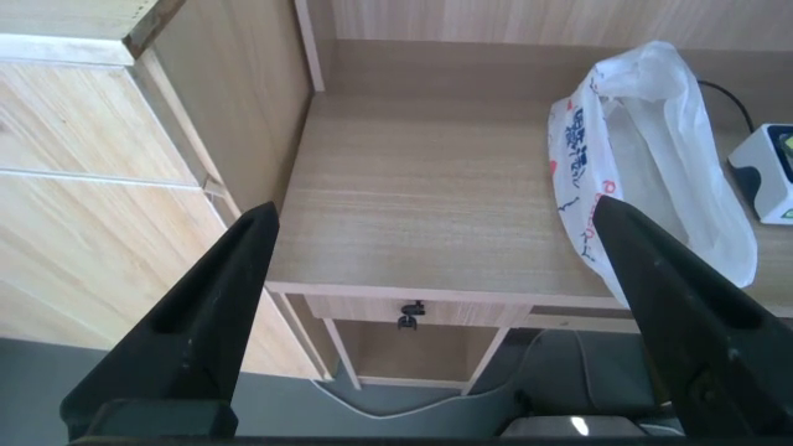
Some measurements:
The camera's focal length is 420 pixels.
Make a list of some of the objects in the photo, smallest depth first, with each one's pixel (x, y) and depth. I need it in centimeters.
light wooden cabinet: [134, 133], 33.9 cm
light wooden cabinet: [421, 226], 49.6 cm
white plastic bag: [637, 130], 57.0 cm

